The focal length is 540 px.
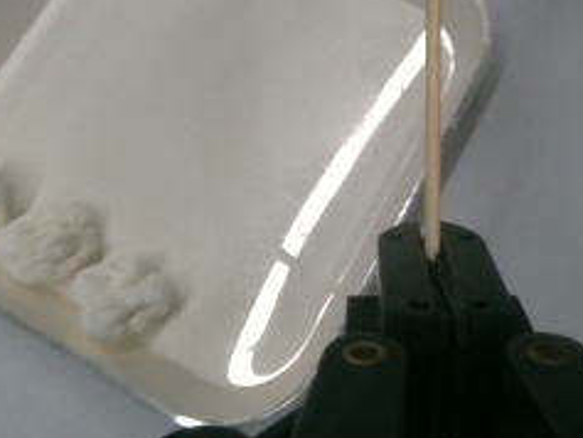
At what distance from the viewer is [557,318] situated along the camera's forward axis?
0.477ft

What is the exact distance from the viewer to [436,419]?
0.075 m

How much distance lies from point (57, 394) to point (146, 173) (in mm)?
71

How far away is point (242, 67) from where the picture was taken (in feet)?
0.589

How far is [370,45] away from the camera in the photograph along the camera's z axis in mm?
173

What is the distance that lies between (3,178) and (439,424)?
0.163 metres

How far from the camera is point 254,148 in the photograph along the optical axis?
17.3cm

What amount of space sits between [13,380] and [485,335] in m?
0.152

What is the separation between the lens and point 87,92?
0.187 m

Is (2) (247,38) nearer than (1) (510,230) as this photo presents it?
No

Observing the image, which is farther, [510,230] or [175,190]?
[175,190]

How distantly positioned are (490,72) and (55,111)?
0.142 metres

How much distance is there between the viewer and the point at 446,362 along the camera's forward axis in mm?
76

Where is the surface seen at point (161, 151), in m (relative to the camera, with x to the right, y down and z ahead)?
(-0.040, -0.021, 0.178)

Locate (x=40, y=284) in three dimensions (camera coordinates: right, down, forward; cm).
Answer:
(-7.3, 1.9, 16.9)

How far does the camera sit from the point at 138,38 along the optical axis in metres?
0.188

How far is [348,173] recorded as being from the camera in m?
0.165

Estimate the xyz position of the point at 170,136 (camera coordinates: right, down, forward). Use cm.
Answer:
(-3.7, -2.6, 17.9)

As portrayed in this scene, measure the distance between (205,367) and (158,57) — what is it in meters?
0.101

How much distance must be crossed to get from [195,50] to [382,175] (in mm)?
75

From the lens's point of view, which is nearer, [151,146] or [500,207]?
[500,207]
